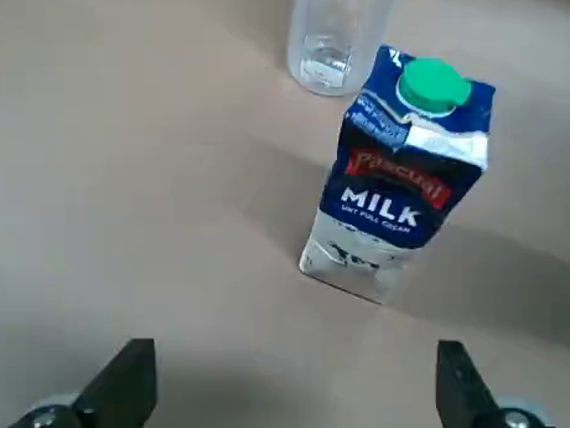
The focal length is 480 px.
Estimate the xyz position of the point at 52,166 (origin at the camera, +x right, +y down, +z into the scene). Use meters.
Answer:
(-0.192, -0.040, 0.412)

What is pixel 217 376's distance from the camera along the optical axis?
1.149 feet

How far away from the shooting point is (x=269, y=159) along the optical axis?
1.426ft

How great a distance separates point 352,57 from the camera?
1.390ft

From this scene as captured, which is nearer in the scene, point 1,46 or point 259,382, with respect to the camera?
point 259,382

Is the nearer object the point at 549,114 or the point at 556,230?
the point at 556,230

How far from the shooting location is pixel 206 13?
0.51 m

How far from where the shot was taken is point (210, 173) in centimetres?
42.3

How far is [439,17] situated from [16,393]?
0.54m

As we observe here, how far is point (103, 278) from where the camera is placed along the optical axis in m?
0.38

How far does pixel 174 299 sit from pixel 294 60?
247mm

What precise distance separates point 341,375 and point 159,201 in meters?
0.20

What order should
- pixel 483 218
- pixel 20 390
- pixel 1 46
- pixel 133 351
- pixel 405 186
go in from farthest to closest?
pixel 1 46 > pixel 483 218 > pixel 20 390 > pixel 405 186 > pixel 133 351

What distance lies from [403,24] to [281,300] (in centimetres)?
35.1

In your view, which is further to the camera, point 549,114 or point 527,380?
point 549,114

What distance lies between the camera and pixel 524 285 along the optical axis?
1.317ft

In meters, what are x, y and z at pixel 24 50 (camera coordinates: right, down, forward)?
(-0.244, -0.154, 0.463)

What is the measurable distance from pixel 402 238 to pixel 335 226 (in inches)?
1.65

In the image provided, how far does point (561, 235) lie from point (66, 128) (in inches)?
17.97

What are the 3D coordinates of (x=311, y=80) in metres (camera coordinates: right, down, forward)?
(0.026, -0.130, 0.461)

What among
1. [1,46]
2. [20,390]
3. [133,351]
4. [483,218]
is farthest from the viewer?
[1,46]

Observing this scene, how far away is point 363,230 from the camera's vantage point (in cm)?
28.5

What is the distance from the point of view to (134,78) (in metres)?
0.46
